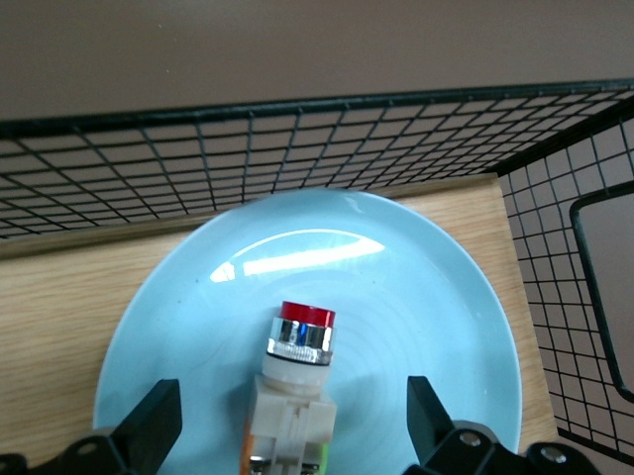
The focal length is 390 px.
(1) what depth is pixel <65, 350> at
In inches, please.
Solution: 6.3 in
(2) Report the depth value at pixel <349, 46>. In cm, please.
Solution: 39.0 cm
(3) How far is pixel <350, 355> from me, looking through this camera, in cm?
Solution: 18.8 cm
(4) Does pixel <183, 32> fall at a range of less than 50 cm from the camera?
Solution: yep
